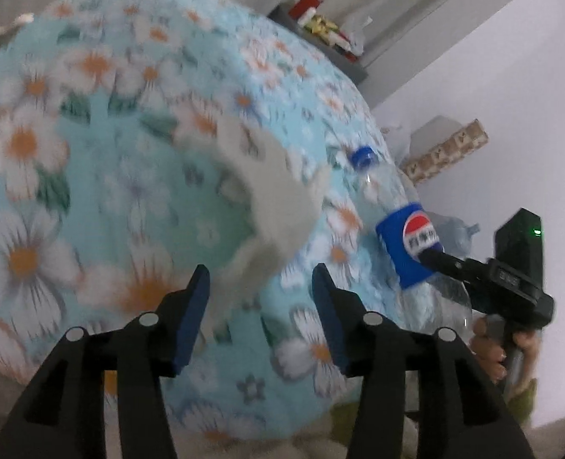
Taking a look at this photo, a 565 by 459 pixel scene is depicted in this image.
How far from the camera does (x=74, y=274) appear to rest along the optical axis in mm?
98

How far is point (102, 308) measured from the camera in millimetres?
102

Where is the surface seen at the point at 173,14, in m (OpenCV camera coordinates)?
(-0.137, -0.276, 0.225)

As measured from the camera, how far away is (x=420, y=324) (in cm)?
32.5

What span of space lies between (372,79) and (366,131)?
45.77 inches

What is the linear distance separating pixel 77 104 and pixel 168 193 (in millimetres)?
97

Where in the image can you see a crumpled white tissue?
[272, 208]

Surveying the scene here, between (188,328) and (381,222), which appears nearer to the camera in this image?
(188,328)

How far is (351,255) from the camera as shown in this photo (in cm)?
24.9

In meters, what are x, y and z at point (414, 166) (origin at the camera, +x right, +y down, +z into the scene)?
(0.878, -0.397, 1.514)

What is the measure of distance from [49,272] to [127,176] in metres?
0.075

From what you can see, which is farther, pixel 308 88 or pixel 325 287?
pixel 308 88

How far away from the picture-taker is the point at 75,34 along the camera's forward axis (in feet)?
0.407

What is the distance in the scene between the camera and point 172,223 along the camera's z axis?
14.5 cm

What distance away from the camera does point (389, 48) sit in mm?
1172

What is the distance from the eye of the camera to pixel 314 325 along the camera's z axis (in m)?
0.181

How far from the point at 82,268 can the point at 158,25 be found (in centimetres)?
27.2

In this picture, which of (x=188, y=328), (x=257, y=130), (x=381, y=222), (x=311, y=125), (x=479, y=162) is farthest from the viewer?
(x=479, y=162)
